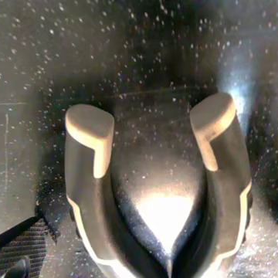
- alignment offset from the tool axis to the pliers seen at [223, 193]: right 19 millimetres and up 29 millimetres
